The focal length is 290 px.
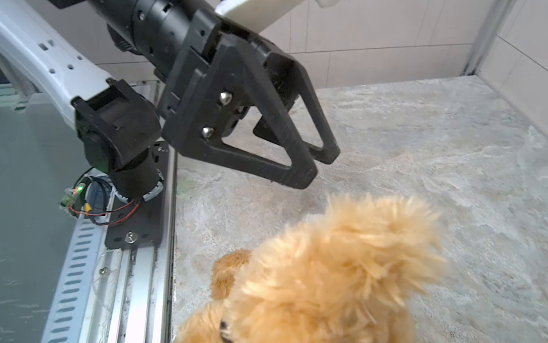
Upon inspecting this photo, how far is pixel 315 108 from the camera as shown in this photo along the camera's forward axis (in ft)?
0.803

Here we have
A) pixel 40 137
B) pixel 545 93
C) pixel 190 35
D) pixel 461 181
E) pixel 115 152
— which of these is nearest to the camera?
pixel 190 35

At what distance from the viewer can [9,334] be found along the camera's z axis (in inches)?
12.61

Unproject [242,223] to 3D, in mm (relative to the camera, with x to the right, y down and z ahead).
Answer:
(-46, 74, 427)

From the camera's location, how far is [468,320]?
32.8 cm

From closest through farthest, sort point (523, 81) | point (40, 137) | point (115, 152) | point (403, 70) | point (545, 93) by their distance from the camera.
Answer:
1. point (115, 152)
2. point (40, 137)
3. point (545, 93)
4. point (523, 81)
5. point (403, 70)

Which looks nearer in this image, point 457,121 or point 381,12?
point 457,121

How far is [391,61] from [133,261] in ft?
2.286

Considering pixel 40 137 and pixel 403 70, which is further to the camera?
pixel 403 70

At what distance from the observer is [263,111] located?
0.567 ft

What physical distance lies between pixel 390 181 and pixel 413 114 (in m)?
0.205

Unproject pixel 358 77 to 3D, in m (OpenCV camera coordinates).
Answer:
(0.211, -0.214, 0.756)

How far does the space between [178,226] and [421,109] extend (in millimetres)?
534

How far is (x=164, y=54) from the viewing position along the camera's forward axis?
0.210 meters

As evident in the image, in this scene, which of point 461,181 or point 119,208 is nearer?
point 119,208

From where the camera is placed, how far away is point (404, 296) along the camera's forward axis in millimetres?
74

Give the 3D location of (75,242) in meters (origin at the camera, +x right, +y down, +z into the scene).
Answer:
(-0.268, 0.092, 0.401)

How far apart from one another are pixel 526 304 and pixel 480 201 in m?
0.160

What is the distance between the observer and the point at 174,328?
1.074ft

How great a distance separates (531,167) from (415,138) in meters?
0.203

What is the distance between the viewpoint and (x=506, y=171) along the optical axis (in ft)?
1.645

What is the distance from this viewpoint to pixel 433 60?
0.759 metres

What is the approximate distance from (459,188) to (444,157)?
0.071 meters
